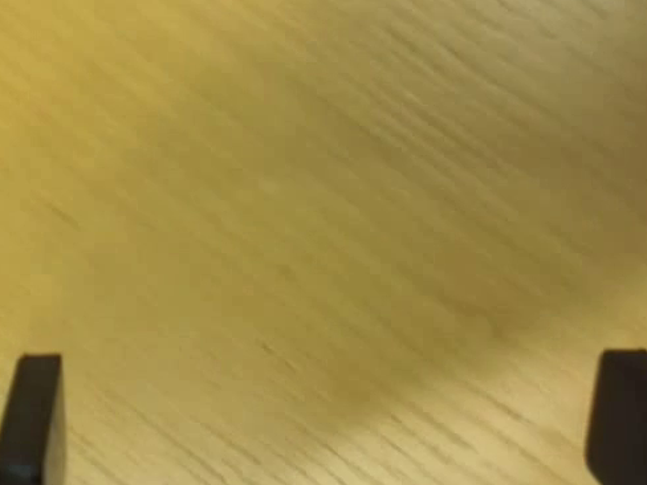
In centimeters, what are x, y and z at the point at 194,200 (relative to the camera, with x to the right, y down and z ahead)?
(-3.5, -1.1, 25.8)

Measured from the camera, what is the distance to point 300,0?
25.5cm

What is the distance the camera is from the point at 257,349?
259 mm

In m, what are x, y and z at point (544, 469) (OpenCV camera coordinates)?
(0.055, 0.058, 0.258)

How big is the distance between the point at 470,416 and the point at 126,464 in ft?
0.303

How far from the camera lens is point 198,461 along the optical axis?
0.854ft

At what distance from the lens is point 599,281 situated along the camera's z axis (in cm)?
25.6

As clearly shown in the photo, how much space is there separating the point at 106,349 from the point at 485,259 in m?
0.102

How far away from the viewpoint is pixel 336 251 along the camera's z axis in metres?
0.257

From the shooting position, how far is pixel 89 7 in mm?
256

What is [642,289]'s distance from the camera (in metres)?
0.256

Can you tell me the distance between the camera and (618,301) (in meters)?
0.256

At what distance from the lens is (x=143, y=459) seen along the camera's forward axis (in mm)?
261

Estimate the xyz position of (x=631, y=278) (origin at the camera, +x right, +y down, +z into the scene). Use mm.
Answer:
(74, 9, 256)

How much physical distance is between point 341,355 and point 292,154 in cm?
5.4

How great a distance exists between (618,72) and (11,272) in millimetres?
163

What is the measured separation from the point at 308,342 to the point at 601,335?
0.237 ft

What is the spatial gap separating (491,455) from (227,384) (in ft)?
0.229
